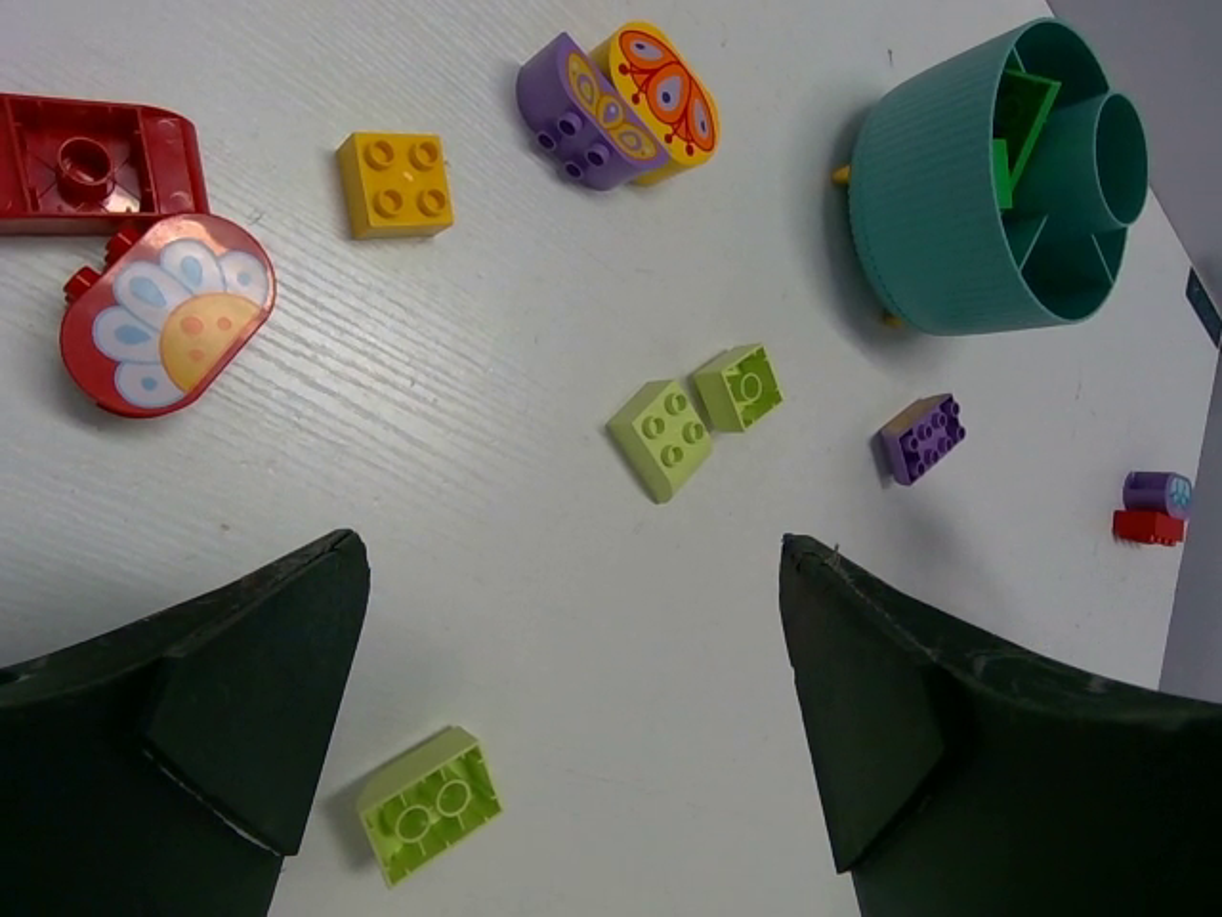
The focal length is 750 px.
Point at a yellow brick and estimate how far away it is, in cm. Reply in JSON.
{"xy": [396, 190], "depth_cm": 25.3}
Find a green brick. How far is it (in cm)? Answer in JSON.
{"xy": [430, 797], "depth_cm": 26.7}
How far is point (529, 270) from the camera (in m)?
0.308
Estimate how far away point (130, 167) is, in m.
0.215
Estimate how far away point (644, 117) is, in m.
0.301
